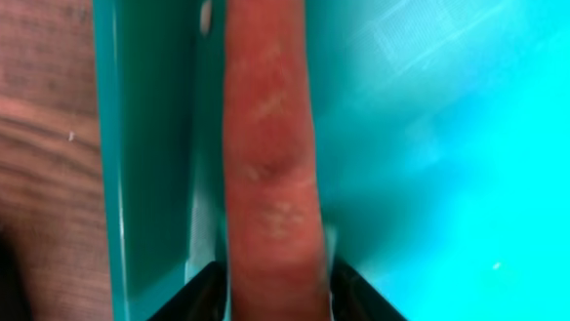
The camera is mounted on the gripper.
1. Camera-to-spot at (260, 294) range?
~7.6cm.
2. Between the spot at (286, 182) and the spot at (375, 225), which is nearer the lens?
The spot at (286, 182).
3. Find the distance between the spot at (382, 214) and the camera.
~9.5cm.
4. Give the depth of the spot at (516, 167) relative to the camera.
~8.8cm.
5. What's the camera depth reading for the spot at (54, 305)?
~10.7cm.
